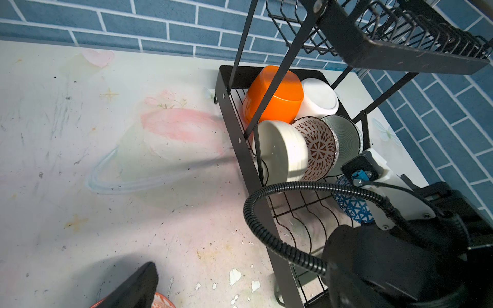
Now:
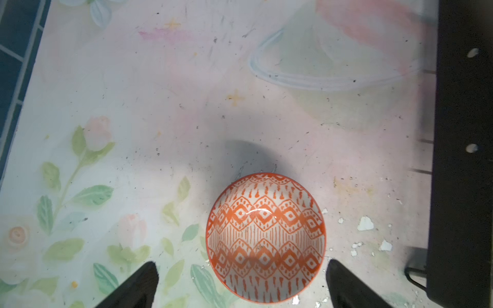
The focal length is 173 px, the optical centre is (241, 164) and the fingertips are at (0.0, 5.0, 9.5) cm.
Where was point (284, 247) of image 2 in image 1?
out of view
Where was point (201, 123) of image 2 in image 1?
[34, 267]
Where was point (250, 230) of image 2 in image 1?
out of view
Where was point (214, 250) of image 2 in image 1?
out of view
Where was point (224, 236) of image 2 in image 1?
out of view
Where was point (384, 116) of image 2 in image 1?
[218, 185]
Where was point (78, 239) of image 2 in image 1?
out of view
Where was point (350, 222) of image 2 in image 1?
[222, 282]
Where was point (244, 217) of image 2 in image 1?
out of view
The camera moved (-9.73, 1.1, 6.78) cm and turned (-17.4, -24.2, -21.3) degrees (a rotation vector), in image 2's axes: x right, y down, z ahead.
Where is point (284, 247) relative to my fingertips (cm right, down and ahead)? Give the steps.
In image 1: out of view, so can't triangulate
Depth by eye ≈ 18.8 cm
Right of the camera ≈ 4.8 cm
Down from the camera ≈ 8.4 cm
Offset = (right, down, depth) - fingertips = (4.8, 8.4, 18.8) - (0.0, 5.0, 9.5) = (4.8, 3.4, 9.3) cm
Between the fingers? no
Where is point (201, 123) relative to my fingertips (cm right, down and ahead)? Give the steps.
In image 1: (34, 267)
Lens distortion: small
Corrected for the turn = (34, 267) rotated by (17.4, 24.2, 21.3) degrees = (156, 145)
Shift in x = 156 - 201 = -45 px
Pixels from centre = 156 - 241 = -85 px
Depth = (focal length * move right - pixels from centre * move ahead) / shift = (173 * (-9.73) - (-85) * 6.78) / (-45) = (-1683.29 - (-576.3)) / (-45) = -1106.99 / (-45) = 24.6 cm
Right of the camera ≈ -5.5 cm
Down from the camera ≈ -5.4 cm
Offset = (right, down, depth) - fingertips = (-5.5, -5.4, 24.6) - (0.0, 5.0, 9.5) = (-5.5, -10.4, 15.1) cm
Between the fingers? no
